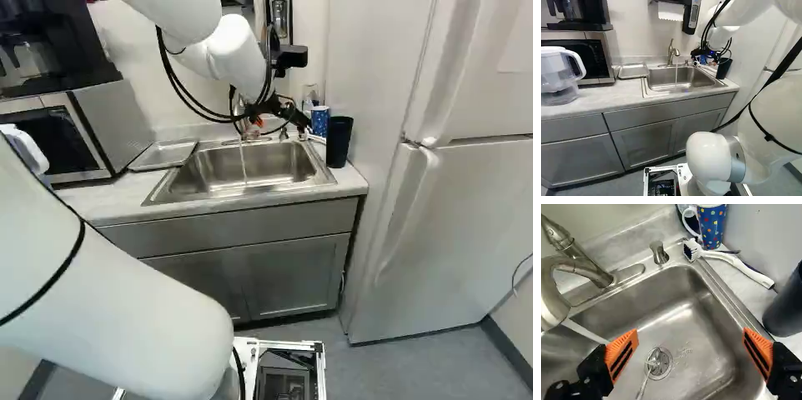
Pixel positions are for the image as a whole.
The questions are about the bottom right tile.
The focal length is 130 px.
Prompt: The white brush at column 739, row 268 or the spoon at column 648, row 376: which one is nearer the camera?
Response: The white brush.

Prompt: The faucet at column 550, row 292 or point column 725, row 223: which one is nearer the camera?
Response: The faucet at column 550, row 292.

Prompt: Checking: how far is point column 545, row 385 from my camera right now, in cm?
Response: 39.3 cm.

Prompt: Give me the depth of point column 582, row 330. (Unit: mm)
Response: 261 mm.

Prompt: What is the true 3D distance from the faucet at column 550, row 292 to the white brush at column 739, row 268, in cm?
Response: 40.5 cm.

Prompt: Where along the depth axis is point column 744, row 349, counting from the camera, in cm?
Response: 32.7 cm.

